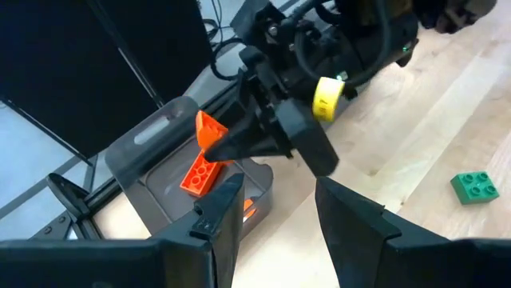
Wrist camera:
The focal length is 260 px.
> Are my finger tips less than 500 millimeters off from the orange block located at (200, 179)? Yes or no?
Yes.
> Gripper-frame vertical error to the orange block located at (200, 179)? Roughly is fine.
10 centimeters down.
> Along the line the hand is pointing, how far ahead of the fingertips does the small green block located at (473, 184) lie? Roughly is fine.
17 centimeters.
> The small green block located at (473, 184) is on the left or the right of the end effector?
Right.
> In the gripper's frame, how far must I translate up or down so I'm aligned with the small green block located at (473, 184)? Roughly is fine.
9 centimeters down.
